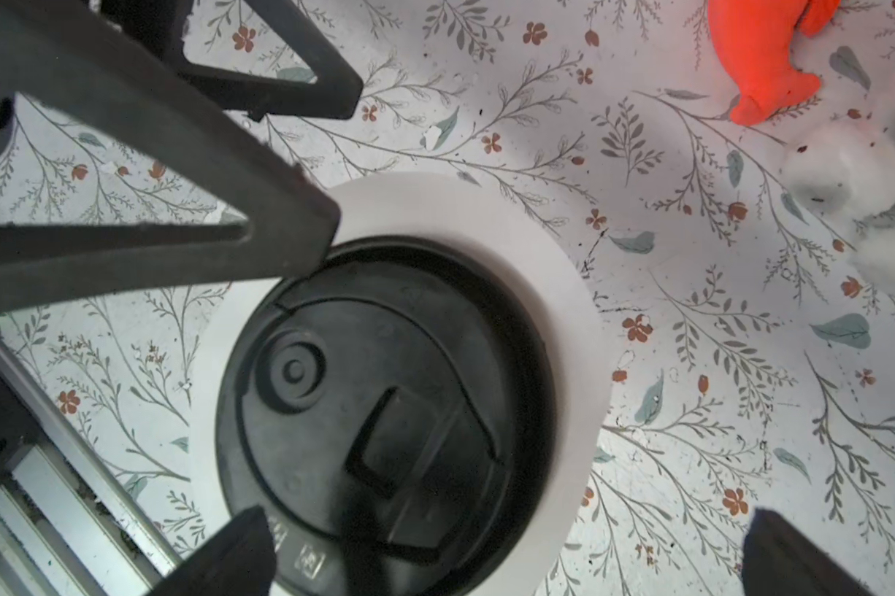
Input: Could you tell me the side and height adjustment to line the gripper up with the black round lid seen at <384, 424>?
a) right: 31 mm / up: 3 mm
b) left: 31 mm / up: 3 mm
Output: b
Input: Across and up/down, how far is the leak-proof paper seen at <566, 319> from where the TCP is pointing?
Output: Right: 14 mm / up: 15 mm
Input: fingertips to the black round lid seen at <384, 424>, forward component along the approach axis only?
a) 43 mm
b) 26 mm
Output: b
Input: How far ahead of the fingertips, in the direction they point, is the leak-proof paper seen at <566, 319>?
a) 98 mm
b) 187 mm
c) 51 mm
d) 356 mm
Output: c
